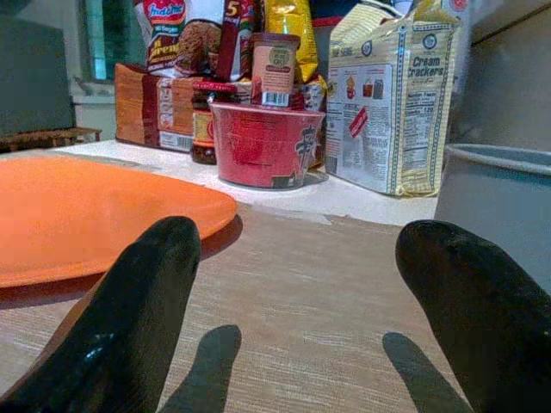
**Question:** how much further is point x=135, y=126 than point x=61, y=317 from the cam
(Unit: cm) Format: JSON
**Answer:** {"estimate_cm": 41.4}

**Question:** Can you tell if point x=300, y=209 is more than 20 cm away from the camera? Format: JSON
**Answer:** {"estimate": true}

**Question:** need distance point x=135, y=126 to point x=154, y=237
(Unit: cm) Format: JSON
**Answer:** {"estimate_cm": 52.7}

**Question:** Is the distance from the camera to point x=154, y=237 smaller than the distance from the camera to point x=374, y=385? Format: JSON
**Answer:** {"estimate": true}

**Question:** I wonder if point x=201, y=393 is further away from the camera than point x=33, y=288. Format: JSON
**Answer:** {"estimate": false}

